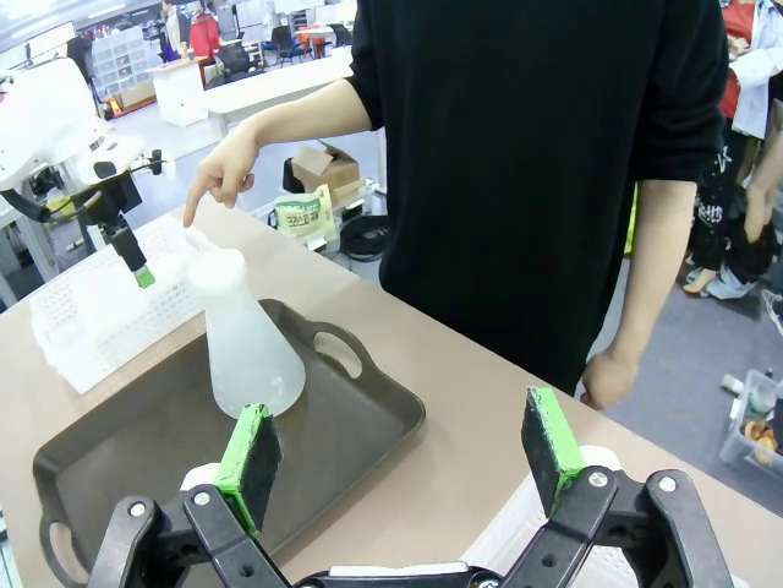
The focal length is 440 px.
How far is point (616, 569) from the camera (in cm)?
29.5
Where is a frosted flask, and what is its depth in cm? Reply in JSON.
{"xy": [257, 366], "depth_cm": 41.3}
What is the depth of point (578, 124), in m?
0.35
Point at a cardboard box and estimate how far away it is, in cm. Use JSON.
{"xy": [330, 165], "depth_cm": 223.5}
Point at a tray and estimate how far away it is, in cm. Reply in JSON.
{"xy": [162, 428], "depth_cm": 43.9}
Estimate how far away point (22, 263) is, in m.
2.04
